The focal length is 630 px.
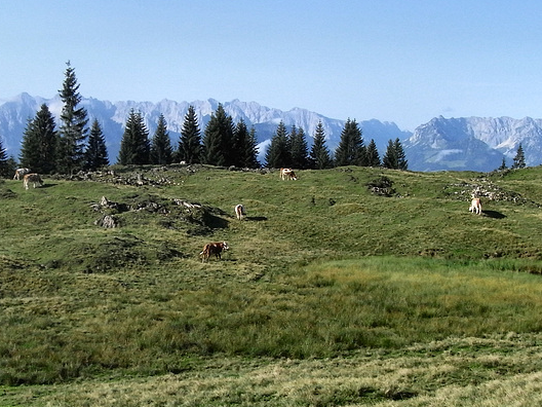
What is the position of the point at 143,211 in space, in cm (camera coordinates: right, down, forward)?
(-1212, 88, 6276)

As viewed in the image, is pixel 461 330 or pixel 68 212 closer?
pixel 461 330

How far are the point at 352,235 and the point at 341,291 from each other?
23.7 metres

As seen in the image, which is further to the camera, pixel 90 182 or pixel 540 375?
pixel 90 182

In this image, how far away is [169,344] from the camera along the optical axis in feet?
94.9

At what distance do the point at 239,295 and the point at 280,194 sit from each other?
1664 inches

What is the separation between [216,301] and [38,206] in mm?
36187

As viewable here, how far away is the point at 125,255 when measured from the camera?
46.9 meters

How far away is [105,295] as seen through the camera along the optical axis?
37.2 meters

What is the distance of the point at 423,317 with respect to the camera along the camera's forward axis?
112 ft

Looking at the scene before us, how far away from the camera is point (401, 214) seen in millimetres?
67675

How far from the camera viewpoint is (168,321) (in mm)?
31844

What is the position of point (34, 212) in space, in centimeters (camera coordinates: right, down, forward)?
(-2245, 102, 6376)

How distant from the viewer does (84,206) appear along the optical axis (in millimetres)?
64930

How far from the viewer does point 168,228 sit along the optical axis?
58.7 meters

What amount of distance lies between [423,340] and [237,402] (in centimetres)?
1326

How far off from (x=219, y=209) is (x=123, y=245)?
837 inches

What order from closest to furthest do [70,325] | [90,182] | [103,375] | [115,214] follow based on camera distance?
[103,375]
[70,325]
[115,214]
[90,182]

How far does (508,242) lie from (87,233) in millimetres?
36979

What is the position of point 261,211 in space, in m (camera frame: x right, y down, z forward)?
(-0.99, 0.95, 71.12)

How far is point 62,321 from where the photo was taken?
31.8 metres

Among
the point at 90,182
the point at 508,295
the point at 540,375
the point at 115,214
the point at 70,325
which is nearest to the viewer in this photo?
the point at 540,375

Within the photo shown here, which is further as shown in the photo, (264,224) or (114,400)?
(264,224)
